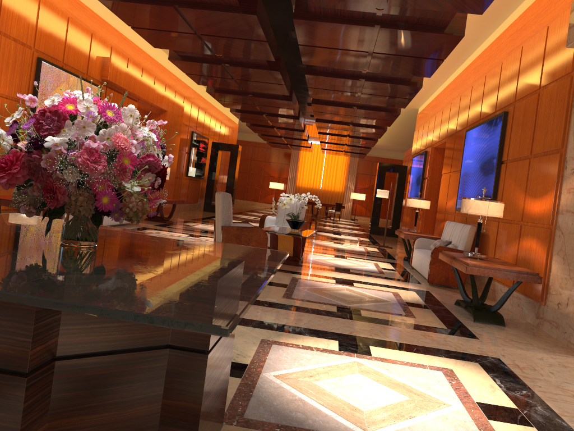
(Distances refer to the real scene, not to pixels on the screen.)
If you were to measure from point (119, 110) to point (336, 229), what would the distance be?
51.8ft

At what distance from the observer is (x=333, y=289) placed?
589cm

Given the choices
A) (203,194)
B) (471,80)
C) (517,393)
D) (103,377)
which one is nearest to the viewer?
(103,377)

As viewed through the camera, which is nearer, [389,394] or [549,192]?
[389,394]

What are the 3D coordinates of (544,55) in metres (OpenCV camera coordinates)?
(3.08, -1.67, 5.94)

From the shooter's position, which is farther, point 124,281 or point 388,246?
point 388,246

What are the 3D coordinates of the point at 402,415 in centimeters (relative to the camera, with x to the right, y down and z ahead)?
(60, 114, 258)

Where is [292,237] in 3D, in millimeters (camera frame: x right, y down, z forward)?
(86, 613, 7247)

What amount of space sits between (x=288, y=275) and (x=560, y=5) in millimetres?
4545

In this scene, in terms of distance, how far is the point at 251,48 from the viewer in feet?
26.2

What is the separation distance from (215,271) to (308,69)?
7.91m

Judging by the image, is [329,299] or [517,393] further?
[329,299]

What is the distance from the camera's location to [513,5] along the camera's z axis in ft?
23.7

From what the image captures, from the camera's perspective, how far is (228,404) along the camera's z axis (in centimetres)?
244

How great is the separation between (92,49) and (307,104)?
9196 mm

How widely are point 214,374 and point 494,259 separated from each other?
15.7ft

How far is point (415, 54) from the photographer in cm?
717

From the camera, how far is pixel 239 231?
231 inches

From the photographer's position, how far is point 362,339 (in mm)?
3894

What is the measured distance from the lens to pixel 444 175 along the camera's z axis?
10.4 m

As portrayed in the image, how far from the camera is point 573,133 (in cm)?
501

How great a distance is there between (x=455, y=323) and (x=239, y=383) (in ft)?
9.60

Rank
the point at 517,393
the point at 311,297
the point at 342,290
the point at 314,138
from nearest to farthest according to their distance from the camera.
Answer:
the point at 517,393 < the point at 311,297 < the point at 342,290 < the point at 314,138
